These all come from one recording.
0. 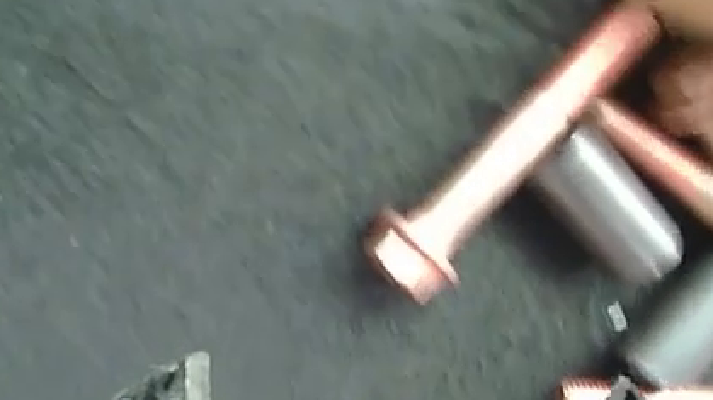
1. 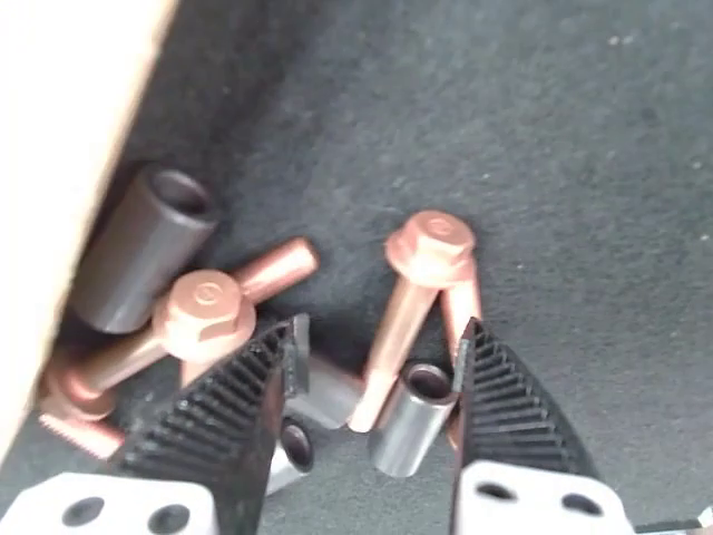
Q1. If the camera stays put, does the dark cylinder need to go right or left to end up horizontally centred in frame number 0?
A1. Left

